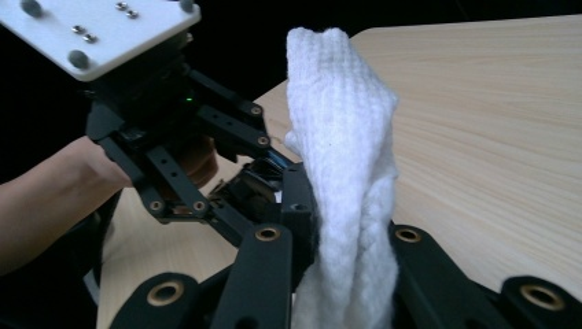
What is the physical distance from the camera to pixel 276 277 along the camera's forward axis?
0.058m

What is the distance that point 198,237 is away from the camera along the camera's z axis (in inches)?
12.00

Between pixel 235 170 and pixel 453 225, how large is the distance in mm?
255

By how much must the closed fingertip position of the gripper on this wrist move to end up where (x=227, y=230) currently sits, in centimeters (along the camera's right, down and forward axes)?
(-4.2, 2.6, 4.3)

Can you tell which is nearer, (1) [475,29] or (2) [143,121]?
(2) [143,121]

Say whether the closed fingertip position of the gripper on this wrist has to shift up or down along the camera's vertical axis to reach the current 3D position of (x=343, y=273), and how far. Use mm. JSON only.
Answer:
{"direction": "down", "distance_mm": 18}

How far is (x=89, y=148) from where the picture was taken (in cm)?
24.3

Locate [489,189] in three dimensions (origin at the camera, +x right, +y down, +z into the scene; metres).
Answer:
(0.139, 0.017, 0.206)

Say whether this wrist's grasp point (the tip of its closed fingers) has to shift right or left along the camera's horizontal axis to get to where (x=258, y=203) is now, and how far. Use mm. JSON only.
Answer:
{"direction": "left", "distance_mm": 27}

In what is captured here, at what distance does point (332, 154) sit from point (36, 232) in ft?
1.027

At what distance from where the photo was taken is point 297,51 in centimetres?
10.7

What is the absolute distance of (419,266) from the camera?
6.3cm

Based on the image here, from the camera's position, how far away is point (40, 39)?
121mm

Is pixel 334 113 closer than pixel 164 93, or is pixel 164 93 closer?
pixel 334 113

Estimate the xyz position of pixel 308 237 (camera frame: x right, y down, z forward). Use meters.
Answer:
(0.005, 0.019, 0.077)

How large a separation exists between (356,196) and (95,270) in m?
0.382

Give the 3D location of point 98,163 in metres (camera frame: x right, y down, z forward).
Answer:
(-0.153, -0.001, 0.236)

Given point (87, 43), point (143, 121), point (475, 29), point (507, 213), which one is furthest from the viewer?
point (475, 29)

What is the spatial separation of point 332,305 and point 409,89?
33.3 cm

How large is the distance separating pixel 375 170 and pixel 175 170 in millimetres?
114

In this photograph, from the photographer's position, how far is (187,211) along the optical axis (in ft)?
0.520

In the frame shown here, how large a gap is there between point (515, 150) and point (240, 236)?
0.692 ft

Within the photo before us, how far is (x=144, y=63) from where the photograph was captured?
15.0cm

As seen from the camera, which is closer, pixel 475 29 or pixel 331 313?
pixel 331 313

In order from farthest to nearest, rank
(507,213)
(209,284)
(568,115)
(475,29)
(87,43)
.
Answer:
(475,29) → (568,115) → (507,213) → (87,43) → (209,284)

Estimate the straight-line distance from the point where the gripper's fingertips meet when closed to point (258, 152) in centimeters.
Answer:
7.2

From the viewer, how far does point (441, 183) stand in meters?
0.228
